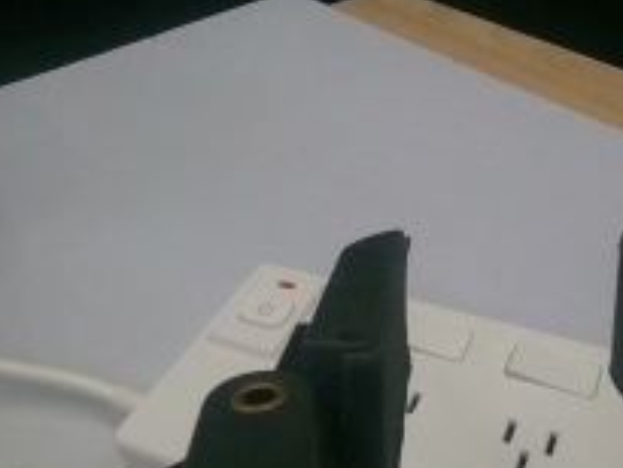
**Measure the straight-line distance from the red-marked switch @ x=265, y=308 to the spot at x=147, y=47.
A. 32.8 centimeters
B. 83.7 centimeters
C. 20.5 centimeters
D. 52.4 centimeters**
A. 32.8 centimeters

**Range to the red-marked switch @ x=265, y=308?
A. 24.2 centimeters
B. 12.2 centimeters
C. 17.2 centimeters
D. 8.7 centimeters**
A. 24.2 centimeters

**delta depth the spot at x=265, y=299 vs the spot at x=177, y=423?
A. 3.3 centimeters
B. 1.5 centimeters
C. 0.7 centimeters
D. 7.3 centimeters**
A. 3.3 centimeters

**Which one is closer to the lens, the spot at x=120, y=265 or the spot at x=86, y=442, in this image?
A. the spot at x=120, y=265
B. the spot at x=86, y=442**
B. the spot at x=86, y=442

